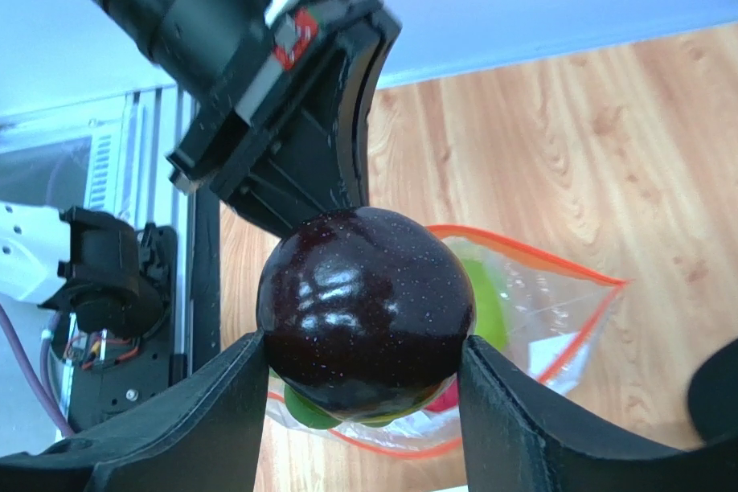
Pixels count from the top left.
Edge to edge, the small dark round fruit at pixel x=364, y=310 spans 0.058 m.
In camera coordinates, the small dark round fruit at pixel x=364, y=310 has a depth of 0.128 m.
